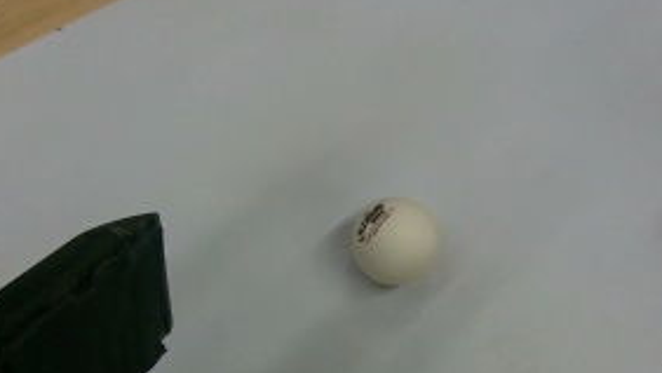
Query: Which of these is closer to the viewer: pixel (69,71) or the ball at (395,242)?
Result: The ball at (395,242).
Query: How far are pixel (69,71) and the ball at (395,242) from each other?
Result: ~206 mm.
Query: At what distance from the camera does pixel (348,158) appear?
Result: ~274 mm.
Query: What's the length of the vector from pixel (348,158) to pixel (583,224)?
Result: ~129 mm.
Query: What's the length of the vector from pixel (76,71) to pixel (583,174)?
Result: ~285 mm.
